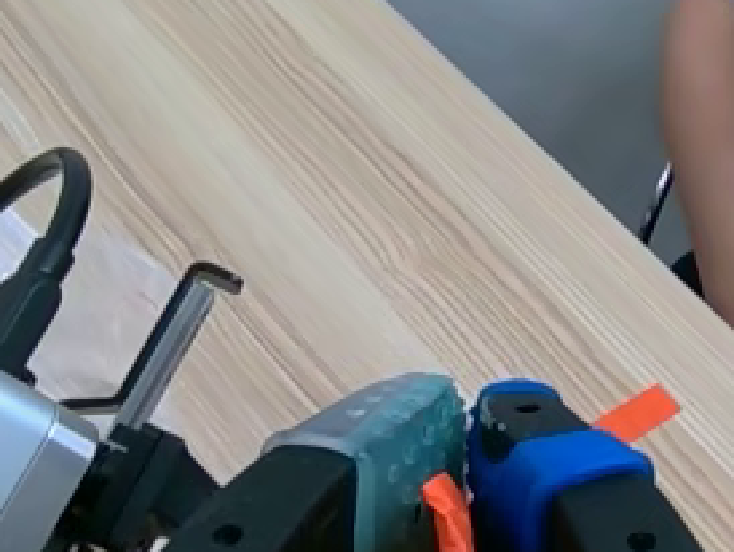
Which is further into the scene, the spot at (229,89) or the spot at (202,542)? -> the spot at (229,89)
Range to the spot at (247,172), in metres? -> 0.607 m
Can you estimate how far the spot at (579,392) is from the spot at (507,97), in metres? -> 0.555 m
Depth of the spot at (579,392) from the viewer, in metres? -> 0.519 m
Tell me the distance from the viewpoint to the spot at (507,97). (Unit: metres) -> 1.024 m
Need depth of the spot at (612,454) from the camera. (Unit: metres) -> 0.101 m
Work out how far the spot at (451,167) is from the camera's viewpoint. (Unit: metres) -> 0.622 m
